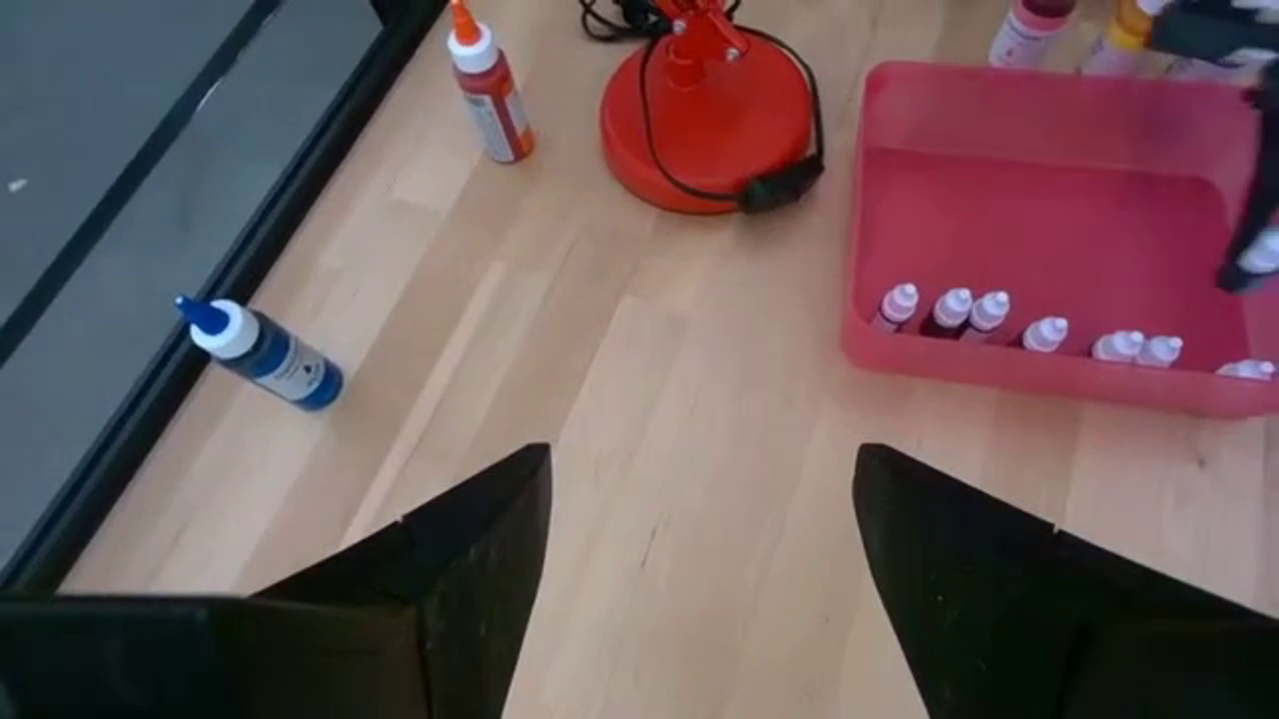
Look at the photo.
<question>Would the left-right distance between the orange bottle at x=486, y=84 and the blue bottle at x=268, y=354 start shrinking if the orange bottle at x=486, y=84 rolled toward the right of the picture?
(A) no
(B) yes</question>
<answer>(A)</answer>
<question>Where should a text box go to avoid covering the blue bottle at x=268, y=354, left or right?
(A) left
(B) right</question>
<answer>(B)</answer>
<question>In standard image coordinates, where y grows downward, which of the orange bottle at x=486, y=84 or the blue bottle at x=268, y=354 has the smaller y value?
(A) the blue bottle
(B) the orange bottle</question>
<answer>(B)</answer>
